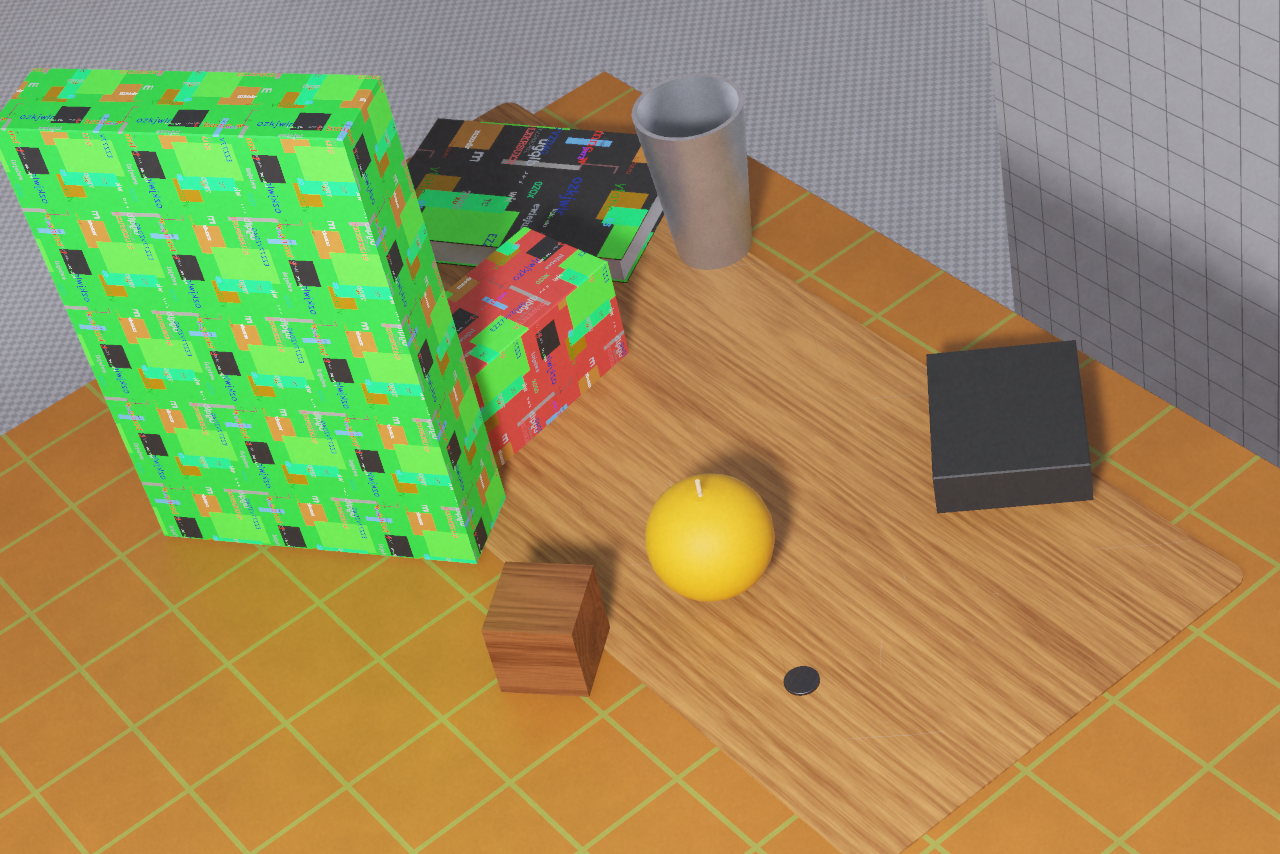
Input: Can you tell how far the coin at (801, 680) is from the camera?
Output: 1.22 m
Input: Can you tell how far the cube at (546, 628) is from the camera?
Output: 1.22 m
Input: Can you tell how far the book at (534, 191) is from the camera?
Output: 1.53 m
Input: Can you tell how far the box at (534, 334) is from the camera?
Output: 1.36 m
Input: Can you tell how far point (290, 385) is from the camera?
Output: 1.26 m
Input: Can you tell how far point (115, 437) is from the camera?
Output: 1.46 m
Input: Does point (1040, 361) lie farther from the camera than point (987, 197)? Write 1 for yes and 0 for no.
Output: 0
